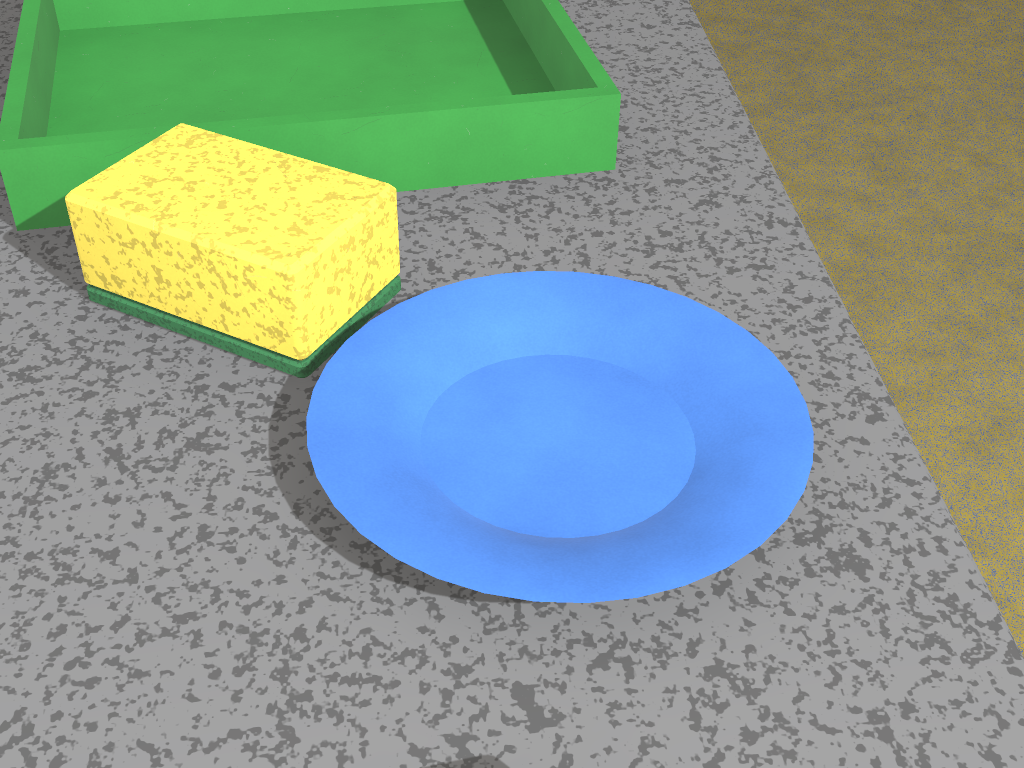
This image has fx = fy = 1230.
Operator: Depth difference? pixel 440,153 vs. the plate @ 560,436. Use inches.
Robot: 4.2
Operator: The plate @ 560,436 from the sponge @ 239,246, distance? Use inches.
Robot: 4.3
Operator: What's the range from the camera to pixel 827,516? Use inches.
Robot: 13.1
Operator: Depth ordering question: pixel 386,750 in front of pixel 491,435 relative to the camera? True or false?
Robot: true
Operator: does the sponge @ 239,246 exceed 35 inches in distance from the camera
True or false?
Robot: false
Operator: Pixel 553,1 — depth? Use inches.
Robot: 20.8
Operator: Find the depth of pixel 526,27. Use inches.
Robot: 22.1
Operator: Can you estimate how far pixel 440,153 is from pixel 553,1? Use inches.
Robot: 4.5
